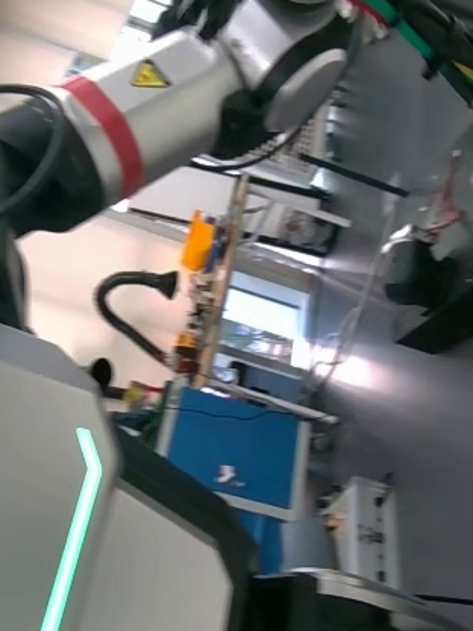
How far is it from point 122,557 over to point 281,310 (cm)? 388 cm
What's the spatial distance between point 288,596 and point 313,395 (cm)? 292 cm
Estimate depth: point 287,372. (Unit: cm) 333 cm
